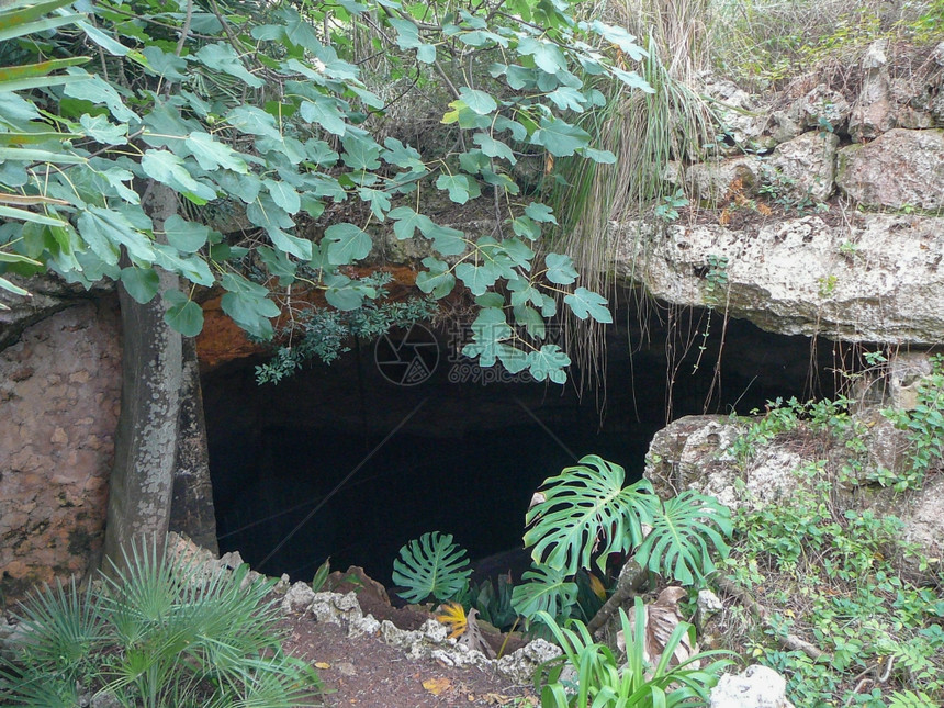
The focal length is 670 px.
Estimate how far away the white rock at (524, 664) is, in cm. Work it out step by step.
Edges: (505, 676), (558, 646)
Physical span ≈ 24.5 cm
Span in the image = √((558 - 505)² + (676 - 646)²) = 61 px
Distance = focal length × physical span / span in the image = 670 × 24.5 / 61 = 269.1 cm
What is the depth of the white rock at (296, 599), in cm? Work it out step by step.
Edges: (283, 596), (315, 596)
Physical span ≈ 15.7 cm
Span in the image = 315 - 283 = 32 px
Distance = focal length × physical span / span in the image = 670 × 15.7 / 32 = 328.7 cm
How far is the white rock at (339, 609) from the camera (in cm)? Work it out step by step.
Edges: (310, 605), (363, 615)
Physical span ≈ 25.8 cm
Span in the image = √((363 - 310)² + (615 - 605)²) = 54 px
Distance = focal length × physical span / span in the image = 670 × 25.8 / 54 = 320.1 cm
